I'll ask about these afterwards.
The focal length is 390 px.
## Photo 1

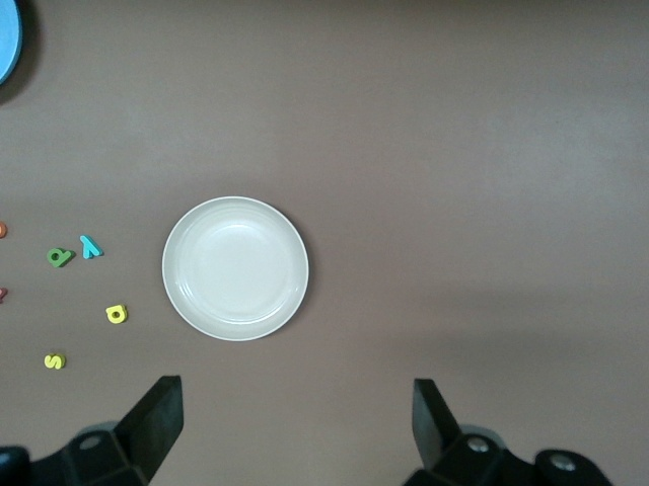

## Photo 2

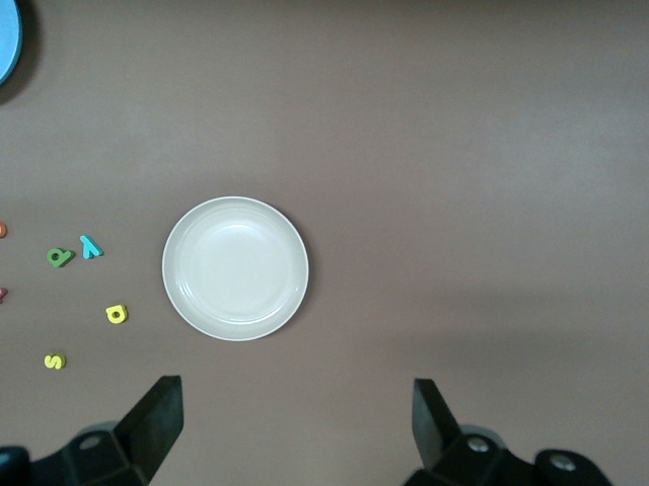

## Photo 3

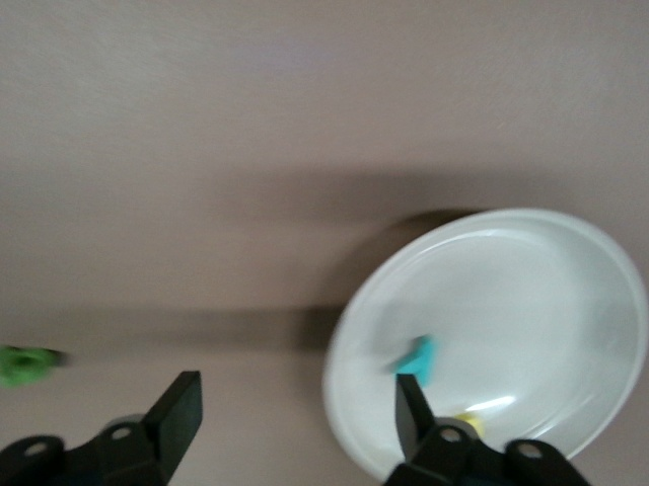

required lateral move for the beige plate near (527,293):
right
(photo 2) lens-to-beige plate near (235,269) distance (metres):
0.549
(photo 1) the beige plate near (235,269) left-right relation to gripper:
left
